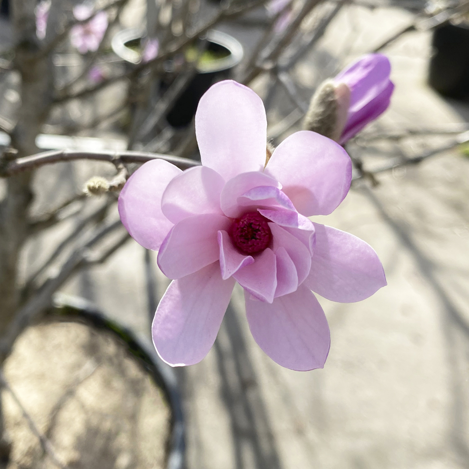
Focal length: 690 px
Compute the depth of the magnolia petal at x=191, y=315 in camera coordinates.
26.5 centimetres
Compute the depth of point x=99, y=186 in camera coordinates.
26.4 centimetres
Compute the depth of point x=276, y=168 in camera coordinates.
26.3 centimetres
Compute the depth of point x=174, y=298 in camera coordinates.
26.6 centimetres
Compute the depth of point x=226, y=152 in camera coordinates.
26.1 centimetres
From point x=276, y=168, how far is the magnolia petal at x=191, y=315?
6.5 centimetres
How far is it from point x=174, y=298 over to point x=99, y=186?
5.2 centimetres
